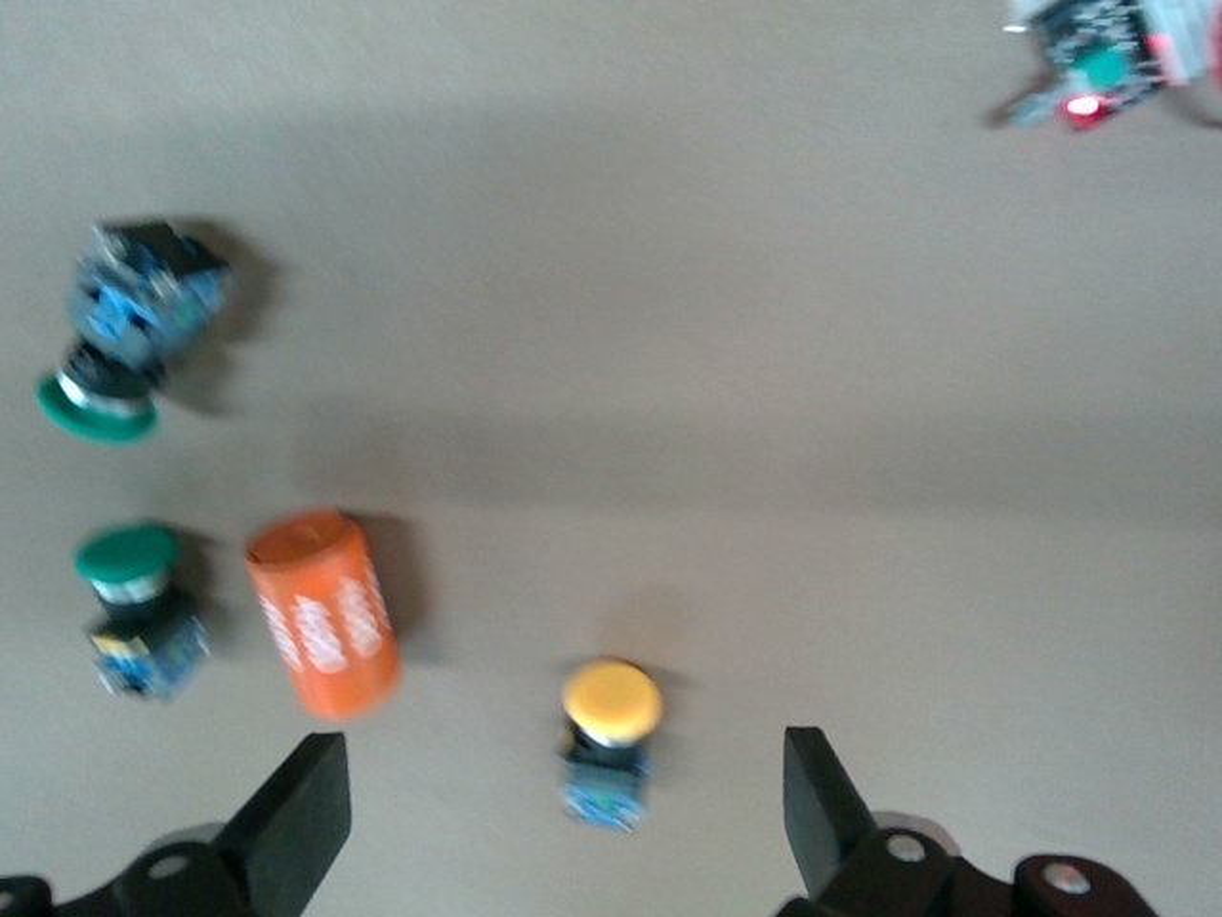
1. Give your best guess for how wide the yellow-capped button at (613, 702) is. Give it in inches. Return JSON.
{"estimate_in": 1.5}
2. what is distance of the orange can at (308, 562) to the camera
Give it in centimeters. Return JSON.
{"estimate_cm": 28.8}
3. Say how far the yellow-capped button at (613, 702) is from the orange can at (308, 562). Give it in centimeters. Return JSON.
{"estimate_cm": 13.7}
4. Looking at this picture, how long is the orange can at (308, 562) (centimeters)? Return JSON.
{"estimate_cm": 8.9}
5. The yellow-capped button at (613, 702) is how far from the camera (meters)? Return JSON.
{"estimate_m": 0.314}
